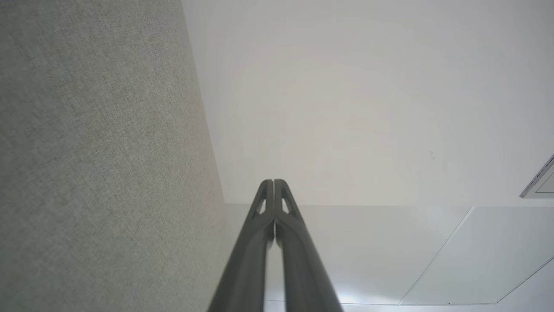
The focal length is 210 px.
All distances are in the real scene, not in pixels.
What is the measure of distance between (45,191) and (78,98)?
59 millimetres

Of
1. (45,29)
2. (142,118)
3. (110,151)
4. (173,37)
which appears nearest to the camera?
(45,29)

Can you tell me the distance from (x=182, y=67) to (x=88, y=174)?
7.59 inches

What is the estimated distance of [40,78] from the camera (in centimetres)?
10.8

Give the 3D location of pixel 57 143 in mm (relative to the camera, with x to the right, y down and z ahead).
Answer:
(-128, -2, 118)

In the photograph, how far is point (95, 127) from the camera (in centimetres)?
14.3

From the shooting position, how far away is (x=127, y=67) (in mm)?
174

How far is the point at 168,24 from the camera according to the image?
244 millimetres

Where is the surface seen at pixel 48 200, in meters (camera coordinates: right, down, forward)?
(-0.130, 0.031, 0.113)

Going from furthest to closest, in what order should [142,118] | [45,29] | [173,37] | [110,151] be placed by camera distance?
[173,37]
[142,118]
[110,151]
[45,29]

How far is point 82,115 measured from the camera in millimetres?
134

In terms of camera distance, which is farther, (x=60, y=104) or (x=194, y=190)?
(x=194, y=190)

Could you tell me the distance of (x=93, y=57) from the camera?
0.14 meters

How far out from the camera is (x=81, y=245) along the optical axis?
0.13 meters

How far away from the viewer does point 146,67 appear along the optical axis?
0.20 meters

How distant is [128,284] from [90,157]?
11.8 cm

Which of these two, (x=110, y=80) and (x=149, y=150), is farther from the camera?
(x=149, y=150)

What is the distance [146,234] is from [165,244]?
0.04 metres

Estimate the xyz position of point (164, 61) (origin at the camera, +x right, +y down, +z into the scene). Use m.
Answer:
(-0.124, -0.095, 0.232)

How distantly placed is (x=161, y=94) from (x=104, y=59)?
0.07 metres

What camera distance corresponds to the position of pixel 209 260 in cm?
37.6

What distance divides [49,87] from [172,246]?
0.20 meters

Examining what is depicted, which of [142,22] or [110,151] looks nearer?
[110,151]
